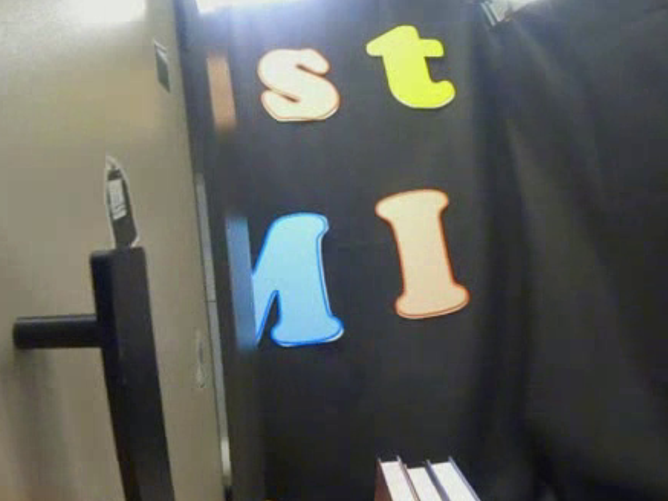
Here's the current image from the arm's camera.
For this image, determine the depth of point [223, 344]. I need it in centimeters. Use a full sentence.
From where the picture was taken, point [223, 344] is about 38.5 cm away.

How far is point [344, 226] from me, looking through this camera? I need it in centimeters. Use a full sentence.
Relative to the camera, point [344, 226] sits at a depth of 103.5 cm.

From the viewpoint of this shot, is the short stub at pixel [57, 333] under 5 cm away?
no

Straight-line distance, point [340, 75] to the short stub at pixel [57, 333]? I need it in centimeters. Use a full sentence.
In the real scene, point [340, 75] and the short stub at pixel [57, 333] are separated by 108.2 cm, point to point.

